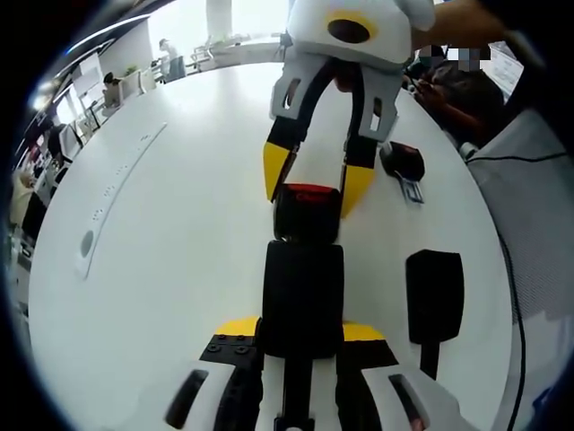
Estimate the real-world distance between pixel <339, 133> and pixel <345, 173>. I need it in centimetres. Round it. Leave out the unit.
13
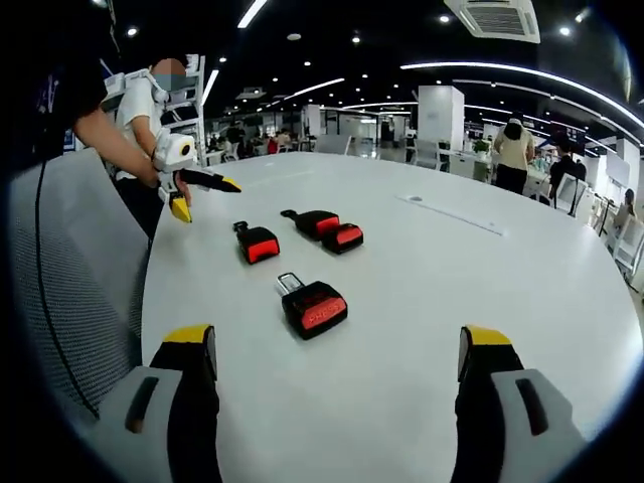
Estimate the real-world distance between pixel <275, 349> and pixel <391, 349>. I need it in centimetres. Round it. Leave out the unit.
10
